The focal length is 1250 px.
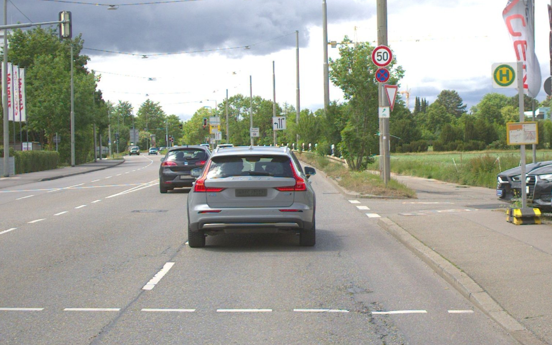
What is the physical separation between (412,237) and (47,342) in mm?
10177

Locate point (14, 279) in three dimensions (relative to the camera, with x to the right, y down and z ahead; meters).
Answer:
(-3.00, 1.22, 14.35)

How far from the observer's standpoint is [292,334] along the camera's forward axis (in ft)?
33.6

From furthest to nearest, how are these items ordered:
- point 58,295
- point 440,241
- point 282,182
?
point 440,241 > point 282,182 > point 58,295

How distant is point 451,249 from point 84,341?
313 inches

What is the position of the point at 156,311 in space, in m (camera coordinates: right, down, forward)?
(-1.11, 1.28, 11.58)

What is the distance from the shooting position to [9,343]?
31.7 ft

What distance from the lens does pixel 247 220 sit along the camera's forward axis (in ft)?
54.9

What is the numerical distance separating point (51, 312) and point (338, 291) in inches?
125

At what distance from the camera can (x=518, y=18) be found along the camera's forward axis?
24.0 m

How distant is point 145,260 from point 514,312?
6.91 meters

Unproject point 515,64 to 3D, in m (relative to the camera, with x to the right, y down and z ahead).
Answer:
(3.68, -1.64, 19.19)

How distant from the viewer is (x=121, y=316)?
1128 centimetres

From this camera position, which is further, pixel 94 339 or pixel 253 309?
pixel 253 309

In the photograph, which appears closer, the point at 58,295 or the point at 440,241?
the point at 58,295

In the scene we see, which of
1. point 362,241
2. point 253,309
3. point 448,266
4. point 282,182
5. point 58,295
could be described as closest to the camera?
point 253,309

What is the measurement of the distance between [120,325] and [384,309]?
8.82 feet

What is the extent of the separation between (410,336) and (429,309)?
1.53 metres

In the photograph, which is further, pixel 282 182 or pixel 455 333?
pixel 282 182

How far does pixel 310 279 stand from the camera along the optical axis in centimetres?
1428

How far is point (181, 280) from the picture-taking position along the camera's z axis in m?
14.3

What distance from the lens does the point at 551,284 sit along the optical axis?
12.4 metres

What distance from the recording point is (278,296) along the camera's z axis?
1277cm
